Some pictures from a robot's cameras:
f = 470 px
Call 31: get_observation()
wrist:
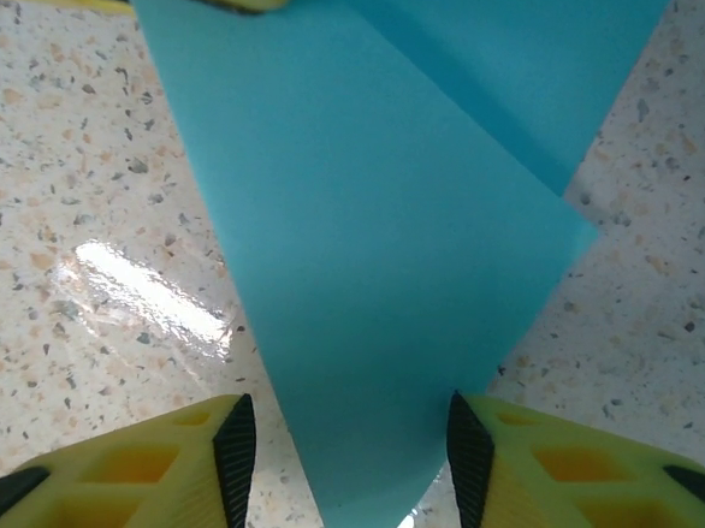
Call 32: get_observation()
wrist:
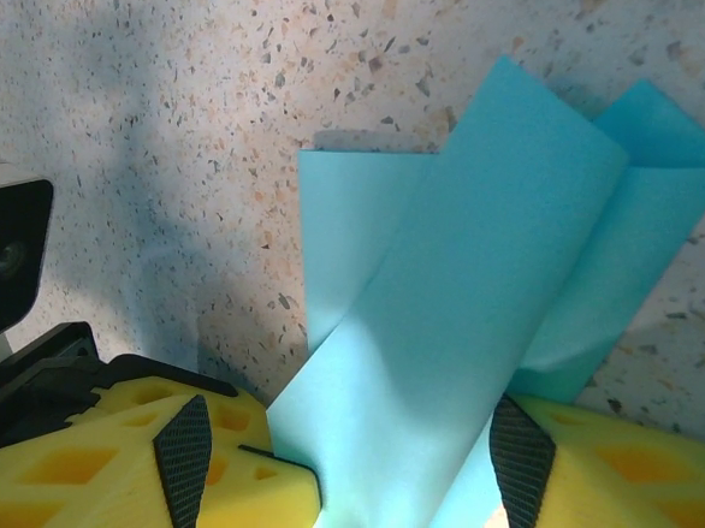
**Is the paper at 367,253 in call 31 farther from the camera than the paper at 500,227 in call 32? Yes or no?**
yes

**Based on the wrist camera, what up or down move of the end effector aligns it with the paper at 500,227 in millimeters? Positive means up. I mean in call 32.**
40

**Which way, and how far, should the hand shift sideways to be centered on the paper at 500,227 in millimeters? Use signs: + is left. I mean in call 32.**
-24

